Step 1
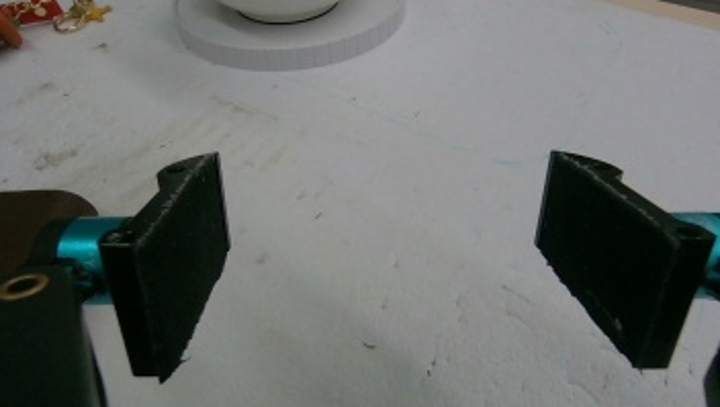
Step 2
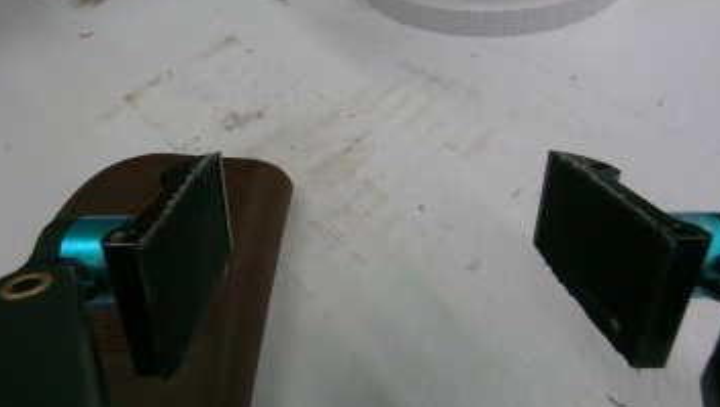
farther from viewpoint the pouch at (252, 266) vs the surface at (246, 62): The surface at (246, 62).
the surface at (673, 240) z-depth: 2.8 inches.
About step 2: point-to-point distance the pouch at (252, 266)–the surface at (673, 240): 4.7 inches.
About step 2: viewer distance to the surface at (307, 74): 9.5 inches.
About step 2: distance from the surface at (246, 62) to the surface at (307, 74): 1.6 inches.
